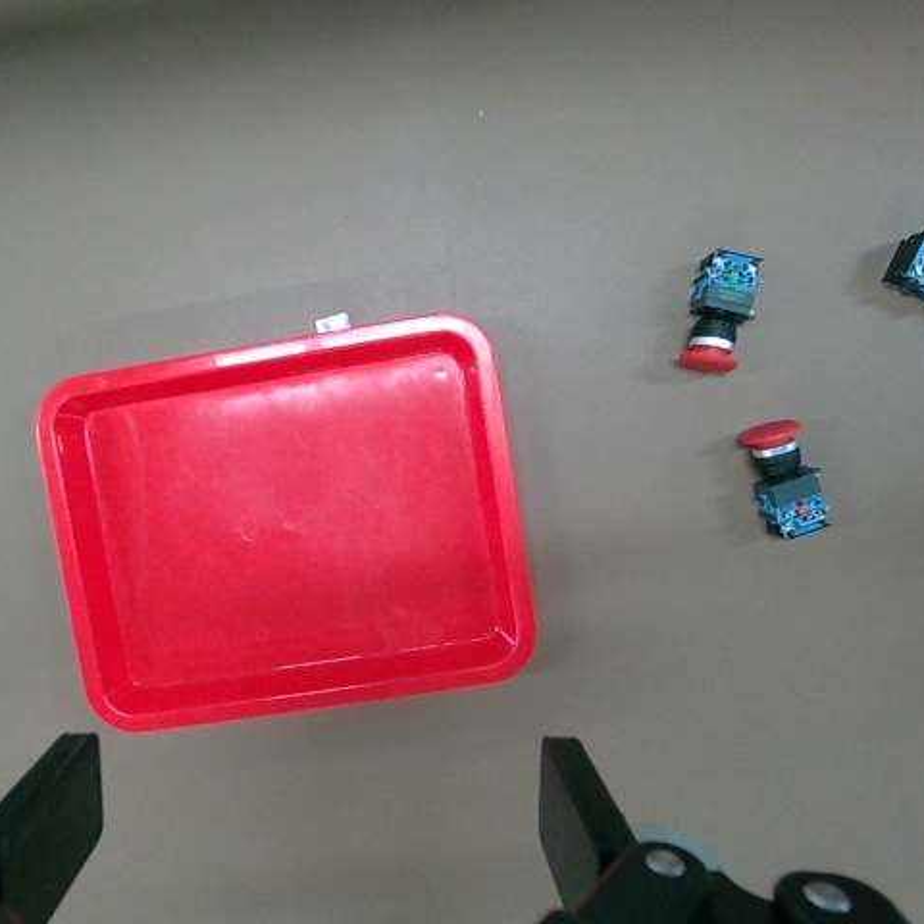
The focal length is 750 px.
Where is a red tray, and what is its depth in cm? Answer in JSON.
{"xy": [64, 557], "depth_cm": 53.7}
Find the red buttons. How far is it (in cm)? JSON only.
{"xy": [718, 312], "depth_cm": 51.1}
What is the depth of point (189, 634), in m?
0.566
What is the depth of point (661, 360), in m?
0.538
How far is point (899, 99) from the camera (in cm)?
51.9
